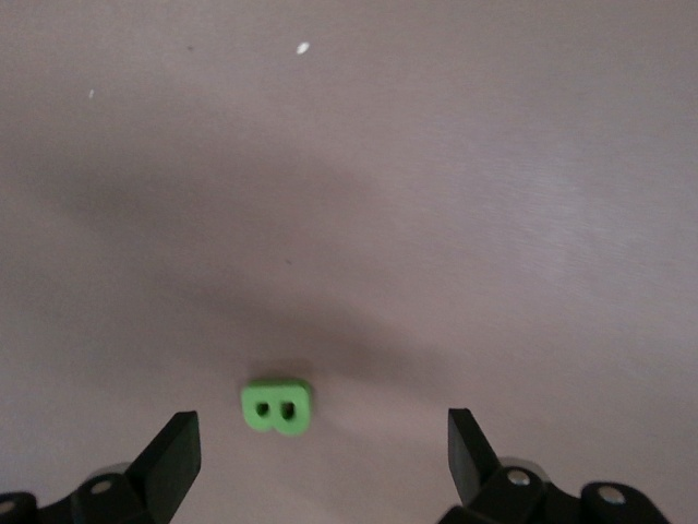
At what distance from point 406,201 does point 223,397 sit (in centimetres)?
12.7

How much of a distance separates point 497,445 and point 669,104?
0.549 ft

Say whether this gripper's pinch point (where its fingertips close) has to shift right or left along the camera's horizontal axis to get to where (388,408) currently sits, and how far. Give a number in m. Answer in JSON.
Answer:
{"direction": "right", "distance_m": 0.029}

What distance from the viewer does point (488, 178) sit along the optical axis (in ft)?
0.591

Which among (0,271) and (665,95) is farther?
(0,271)

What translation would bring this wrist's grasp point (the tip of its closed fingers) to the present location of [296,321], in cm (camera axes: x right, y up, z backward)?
(-1.5, 3.3, -3.1)

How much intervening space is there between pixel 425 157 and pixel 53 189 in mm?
167

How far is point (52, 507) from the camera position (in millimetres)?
104

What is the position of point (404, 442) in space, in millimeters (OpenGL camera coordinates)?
(25, -87, -204)

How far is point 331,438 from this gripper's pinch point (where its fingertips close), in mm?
48

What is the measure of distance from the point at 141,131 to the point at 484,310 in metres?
0.171

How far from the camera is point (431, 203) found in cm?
18.3

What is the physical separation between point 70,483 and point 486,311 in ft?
0.745

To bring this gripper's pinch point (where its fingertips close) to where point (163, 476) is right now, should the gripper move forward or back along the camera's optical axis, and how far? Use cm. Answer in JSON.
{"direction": "back", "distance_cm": 4.5}

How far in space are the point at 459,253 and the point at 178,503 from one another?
0.460 ft

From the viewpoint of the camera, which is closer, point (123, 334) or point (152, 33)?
point (152, 33)

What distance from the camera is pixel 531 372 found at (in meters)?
0.195

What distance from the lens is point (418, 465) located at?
20.5 cm

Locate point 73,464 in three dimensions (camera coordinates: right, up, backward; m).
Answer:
(-0.142, -0.103, -0.214)

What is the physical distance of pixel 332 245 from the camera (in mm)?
188

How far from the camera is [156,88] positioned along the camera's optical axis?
179mm

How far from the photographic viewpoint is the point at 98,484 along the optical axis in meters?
0.103

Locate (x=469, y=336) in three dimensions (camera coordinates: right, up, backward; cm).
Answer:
(5.4, -3.3, -19.3)

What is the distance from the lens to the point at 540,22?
16.8cm
